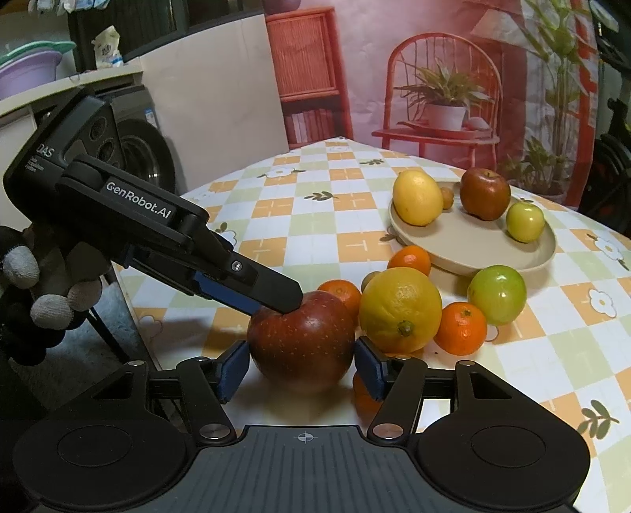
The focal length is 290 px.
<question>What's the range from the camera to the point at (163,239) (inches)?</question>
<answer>4.4 inches</answer>
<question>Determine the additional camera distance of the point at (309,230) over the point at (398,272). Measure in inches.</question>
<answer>6.8 inches</answer>
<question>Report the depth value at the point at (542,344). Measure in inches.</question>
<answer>6.5 inches</answer>
